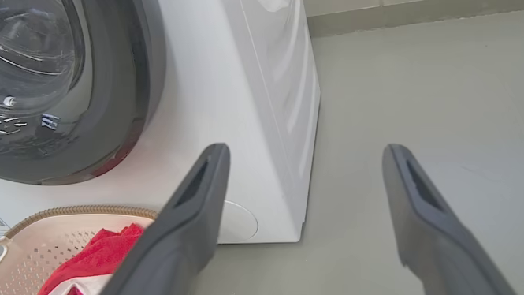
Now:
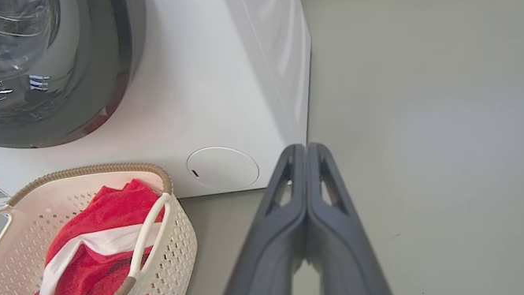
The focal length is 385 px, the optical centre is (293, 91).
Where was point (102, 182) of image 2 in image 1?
[101, 223]
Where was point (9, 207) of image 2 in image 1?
[6, 238]
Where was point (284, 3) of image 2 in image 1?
[297, 61]
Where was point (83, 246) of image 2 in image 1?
[74, 289]
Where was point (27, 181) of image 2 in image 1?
[27, 214]
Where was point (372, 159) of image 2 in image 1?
[371, 225]
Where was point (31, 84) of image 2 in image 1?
[43, 120]
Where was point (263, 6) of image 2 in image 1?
[277, 66]
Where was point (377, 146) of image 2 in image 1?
[377, 211]
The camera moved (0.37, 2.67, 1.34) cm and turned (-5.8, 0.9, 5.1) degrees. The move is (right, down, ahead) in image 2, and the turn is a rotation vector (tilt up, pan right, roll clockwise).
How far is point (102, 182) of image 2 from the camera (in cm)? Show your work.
Match in image 1: (101, 223)
Lens distortion: small
Corrected for the turn = (101, 223) rotated by (5.8, -0.9, -5.1) degrees = (110, 198)
Shift in y = 198 - 182 = 16 px
Pixels from centre = 198 - 91 = 107 px
Depth = (focal length × move down - pixels from centre × move ahead) / shift = (385 × 2.67 - 107 × 1.34) / 16 = (1027.95 - 143.38) / 16 = 884.57 / 16 = 55.3 cm
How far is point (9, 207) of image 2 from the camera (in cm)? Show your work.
Match in image 1: (6, 238)
Lens distortion: too large to triangulate
Depth by eye ≈ 54.0 cm
